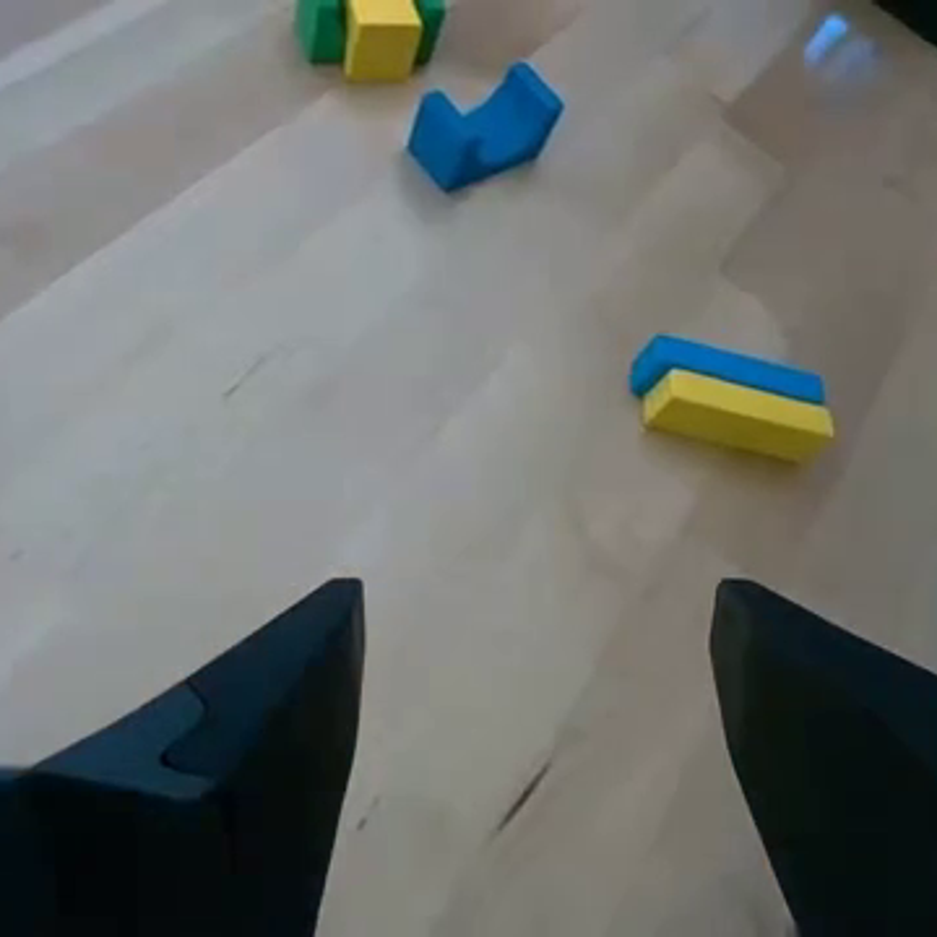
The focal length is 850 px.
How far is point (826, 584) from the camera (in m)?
0.337
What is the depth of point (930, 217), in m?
0.462
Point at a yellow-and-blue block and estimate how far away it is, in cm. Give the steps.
Location: (737, 402)
Edge pixels: (633, 375), (831, 422)
Apparent span = sqrt((831 - 633)**2 + (422 - 375)**2) = 204 px
True span ~ 8.2 cm
Depth = focal length * true span / apparent span = 850 * 8.2 / 204 = 34.2 cm
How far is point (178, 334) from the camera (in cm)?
30.7
